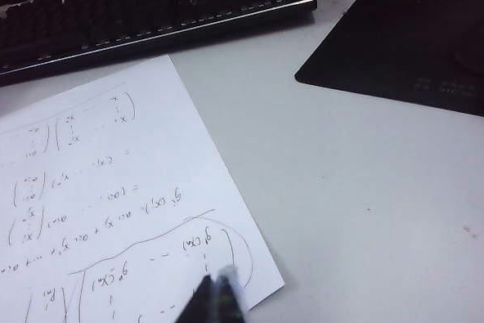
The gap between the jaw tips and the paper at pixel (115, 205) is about 0.186 m.
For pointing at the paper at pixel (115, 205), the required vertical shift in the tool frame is down.
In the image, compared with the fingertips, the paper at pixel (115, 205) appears higher.
